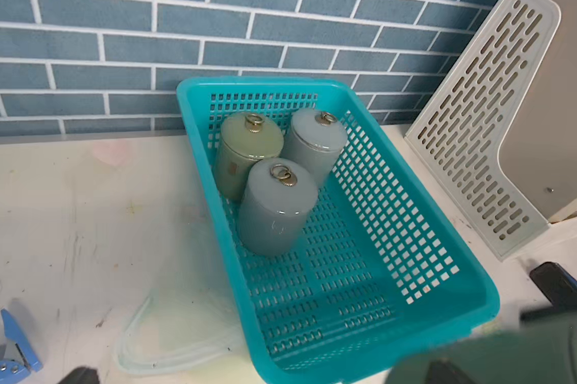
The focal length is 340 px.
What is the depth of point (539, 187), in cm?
46.8
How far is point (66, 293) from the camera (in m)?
0.35
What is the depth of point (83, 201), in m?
0.42
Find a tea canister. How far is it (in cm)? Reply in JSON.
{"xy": [281, 188], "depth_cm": 37.4}
